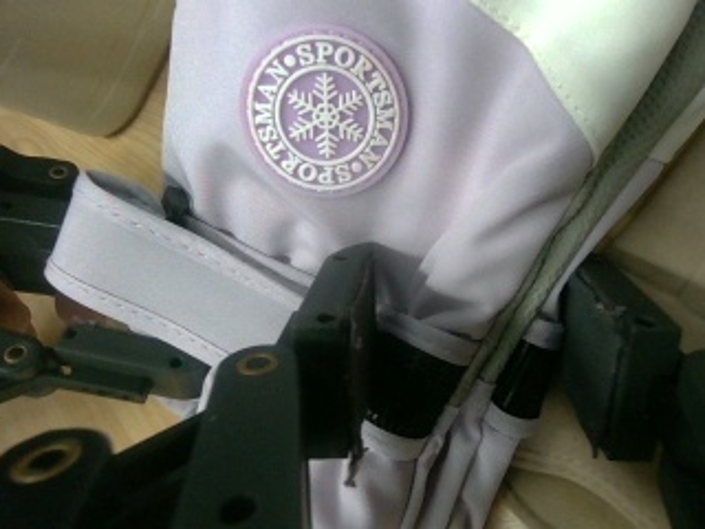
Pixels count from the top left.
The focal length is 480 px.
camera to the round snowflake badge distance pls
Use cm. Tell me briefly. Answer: Close to 8.8cm.
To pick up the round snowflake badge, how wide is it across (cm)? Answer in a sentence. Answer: It measures about 3.1cm.
